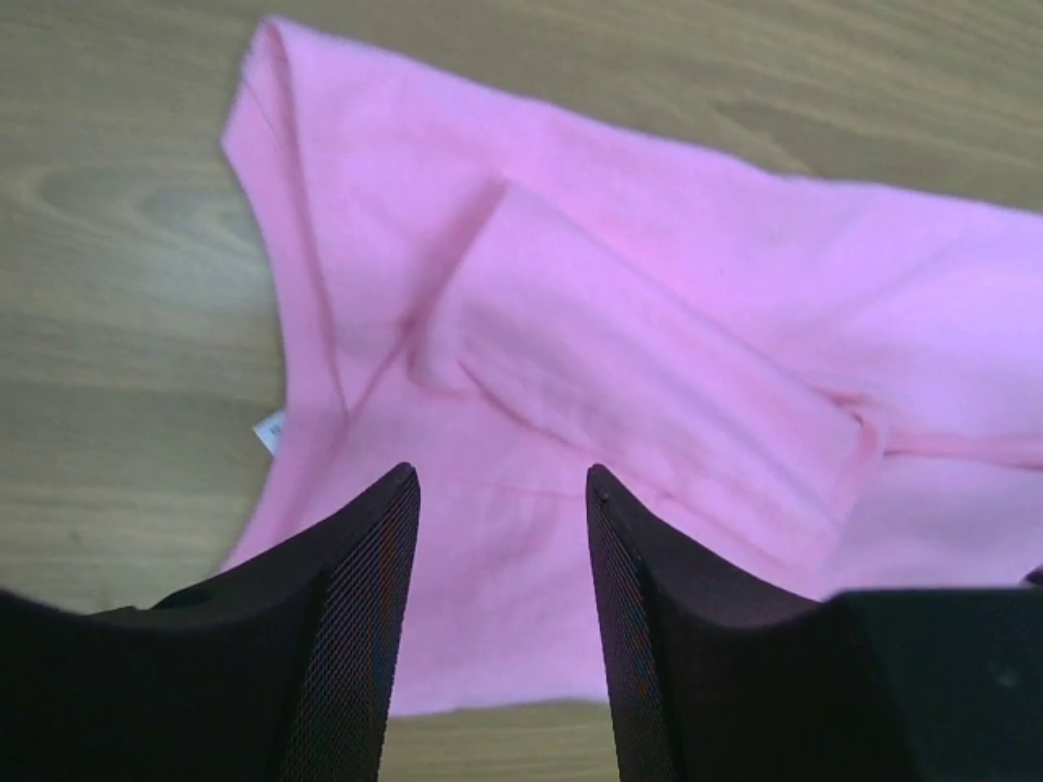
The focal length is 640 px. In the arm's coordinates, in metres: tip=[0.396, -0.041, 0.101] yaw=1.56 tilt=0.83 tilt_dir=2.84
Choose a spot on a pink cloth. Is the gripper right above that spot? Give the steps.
Pink cloth: at (530, 292)
Going straight down, the gripper lands at: (442, 433)
Offset right in the image ≈ 0.028 m
Offset up in the image ≈ 0.048 m
Image right, in the arm's axes = (cos(yaw), sin(yaw)) = (cos(1.56), sin(1.56)) = (0.011, 1.000)
Image up, in the arm's axes = (-sin(yaw), cos(yaw)) = (-1.000, 0.011)
Move = offset right * image right + offset up * image up = 0.028 * (0.011, 1.000) + 0.048 * (-1.000, 0.011) = (-0.048, 0.029) m
Goal = tip + move = (0.396, -0.041) + (-0.048, 0.029) = (0.348, -0.012) m
Length of the move = sqrt((-0.048)^2 + 0.029^2) = 0.056 m
Lined up (within 0.02 m)? 0.056 >= 0.02, so no
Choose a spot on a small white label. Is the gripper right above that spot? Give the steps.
Small white label: at (269, 430)
Going straight down, the gripper lands at: (442, 433)
Offset right in the image ≈ -0.056 m
Offset up in the image ≈ 0.002 m
Image right, in the arm's axes = (cos(yaw), sin(yaw)) = (cos(1.56), sin(1.56)) = (0.011, 1.000)
Image up, in the arm's axes = (-sin(yaw), cos(yaw)) = (-1.000, 0.011)
Move = offset right * image right + offset up * image up = -0.056 * (0.011, 1.000) + 0.002 * (-1.000, 0.011) = (-0.003, -0.056) m
Goal = tip + move = (0.396, -0.041) + (-0.003, -0.056) = (0.393, -0.097) m
Length of the move = sqrt((-0.003)^2 + (-0.056)^2) = 0.056 m
Lined up (within 0.02 m)? 0.056 >= 0.02, so no
